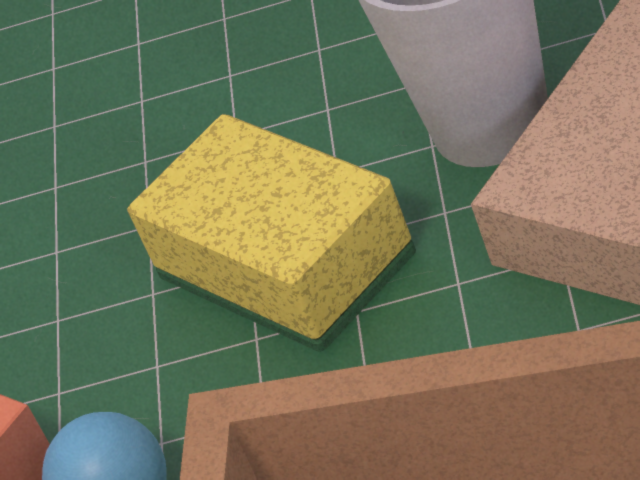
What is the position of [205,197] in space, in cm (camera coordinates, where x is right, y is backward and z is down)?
(-4.2, -90.7, -1.6)

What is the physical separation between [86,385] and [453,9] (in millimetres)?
196

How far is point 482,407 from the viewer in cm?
63.1

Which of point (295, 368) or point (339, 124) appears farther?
point (339, 124)

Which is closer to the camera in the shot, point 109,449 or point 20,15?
point 109,449

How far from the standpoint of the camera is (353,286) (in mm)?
889

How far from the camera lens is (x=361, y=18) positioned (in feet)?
3.341

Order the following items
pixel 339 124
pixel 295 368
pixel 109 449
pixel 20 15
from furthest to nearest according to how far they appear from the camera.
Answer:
pixel 20 15 → pixel 339 124 → pixel 295 368 → pixel 109 449

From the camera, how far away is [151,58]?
3.413 ft

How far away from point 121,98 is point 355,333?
0.190 metres

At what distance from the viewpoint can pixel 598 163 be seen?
868 mm

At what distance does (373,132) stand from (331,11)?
0.083 metres

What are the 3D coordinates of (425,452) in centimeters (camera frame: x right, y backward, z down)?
(2.8, -64.4, 5.6)

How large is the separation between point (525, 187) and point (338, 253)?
0.071 meters

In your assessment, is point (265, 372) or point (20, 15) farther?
point (20, 15)

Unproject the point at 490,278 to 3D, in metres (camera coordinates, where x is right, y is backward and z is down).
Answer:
(0.062, -0.891, 0.014)

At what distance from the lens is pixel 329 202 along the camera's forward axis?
88.5 centimetres

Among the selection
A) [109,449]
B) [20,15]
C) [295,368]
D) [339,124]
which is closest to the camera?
[109,449]

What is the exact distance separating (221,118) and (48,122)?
12.1 cm

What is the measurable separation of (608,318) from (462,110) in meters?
0.102

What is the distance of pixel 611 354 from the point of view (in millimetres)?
618

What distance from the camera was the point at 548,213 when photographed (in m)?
0.857

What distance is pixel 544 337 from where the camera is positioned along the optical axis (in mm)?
628
